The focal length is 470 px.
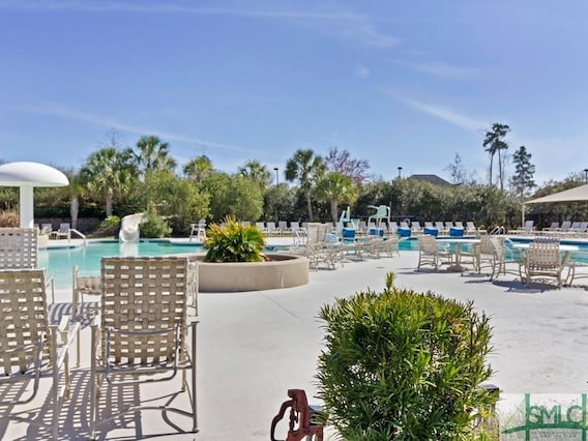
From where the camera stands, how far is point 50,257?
16769 mm

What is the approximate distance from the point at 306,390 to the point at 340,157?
34736 millimetres

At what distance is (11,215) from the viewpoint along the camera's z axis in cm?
2311

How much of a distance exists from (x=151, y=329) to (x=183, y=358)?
313 millimetres

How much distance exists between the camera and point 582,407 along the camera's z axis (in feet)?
8.45

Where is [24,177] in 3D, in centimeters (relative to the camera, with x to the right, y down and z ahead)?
(-751, -120, 1295)

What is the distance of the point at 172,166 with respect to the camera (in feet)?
108

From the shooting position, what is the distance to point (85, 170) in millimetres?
28689

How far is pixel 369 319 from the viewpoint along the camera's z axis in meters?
1.73

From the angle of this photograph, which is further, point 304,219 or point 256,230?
point 304,219

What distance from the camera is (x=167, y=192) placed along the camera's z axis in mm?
26337

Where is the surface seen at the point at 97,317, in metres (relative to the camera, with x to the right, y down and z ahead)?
(-2.02, 1.00, 4.82)

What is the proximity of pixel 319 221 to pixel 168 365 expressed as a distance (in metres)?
29.8

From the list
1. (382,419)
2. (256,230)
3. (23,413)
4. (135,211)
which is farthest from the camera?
(135,211)

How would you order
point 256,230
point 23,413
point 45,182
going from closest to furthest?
point 23,413 → point 256,230 → point 45,182

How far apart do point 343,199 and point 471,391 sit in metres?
28.8

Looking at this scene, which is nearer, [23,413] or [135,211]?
[23,413]

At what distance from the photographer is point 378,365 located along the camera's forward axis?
1.71 m

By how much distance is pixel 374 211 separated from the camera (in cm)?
3170

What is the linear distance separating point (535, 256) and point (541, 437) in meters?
7.40

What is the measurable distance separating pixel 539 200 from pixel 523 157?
50.2 m

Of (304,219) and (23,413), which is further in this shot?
(304,219)

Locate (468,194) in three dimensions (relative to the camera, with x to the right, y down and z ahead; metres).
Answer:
(11.31, -1.71, 31.01)
